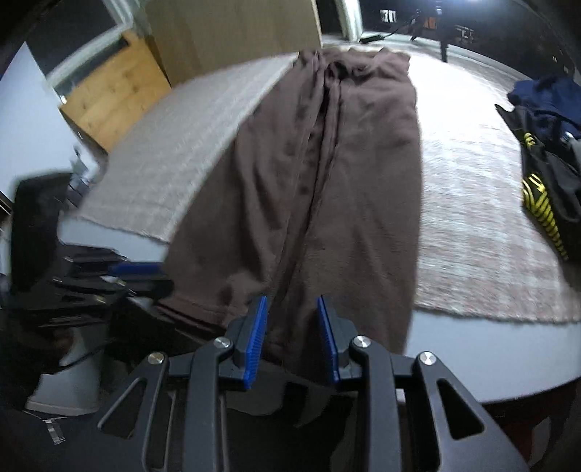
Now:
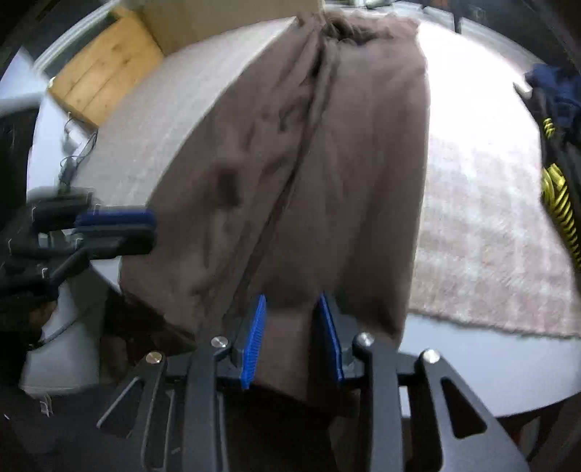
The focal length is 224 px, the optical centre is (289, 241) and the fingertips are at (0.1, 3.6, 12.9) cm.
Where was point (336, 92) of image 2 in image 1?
[343, 128]
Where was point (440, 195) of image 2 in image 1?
[431, 213]
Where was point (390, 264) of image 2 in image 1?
[395, 270]
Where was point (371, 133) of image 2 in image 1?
[375, 163]
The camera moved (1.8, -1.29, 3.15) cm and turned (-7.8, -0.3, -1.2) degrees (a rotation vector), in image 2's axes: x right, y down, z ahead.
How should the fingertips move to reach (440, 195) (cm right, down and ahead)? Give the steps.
Same point in image 1: (431, 213)
Lens distortion: too large to triangulate
Estimated depth ≈ 15.1 cm
Right of the camera ≈ 12.4 cm
Down from the camera ≈ -3.7 cm
From the fingertips = (right, down, depth) − fingertips = (12.4, -3.7, 15.1) − (0.1, 3.6, 12.9) = (12.3, -7.3, 2.2) cm
Would closing now pinch that exact spot? no
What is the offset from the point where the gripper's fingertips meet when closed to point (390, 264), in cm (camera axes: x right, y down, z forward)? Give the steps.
Same point in image 1: (395, 270)
Lens distortion: small
With the camera's turn undone = (395, 270) rotated by (7.8, 0.3, 1.2) degrees = (395, 242)
Disparity in y = 242 − 264 = -22 px
Pixels from centre = 242 − 241 = 1 px
Depth = (focal length × move down − pixels from centre × move ahead) / disparity = (224 × (-1.29) − 1 × 3.15) / (-22) = (-288.96 − 3.15) / (-22) = -292.11 / (-22) = 13.3 cm
Right of the camera ≈ 6.5 cm
Down from the camera ≈ 1.5 cm
From the fingertips = (right, down, depth) − fingertips = (6.5, 1.5, 13.3) − (0.1, 3.6, 12.9) = (6.4, -2.1, 0.4) cm
Would closing now pinch that exact spot? no
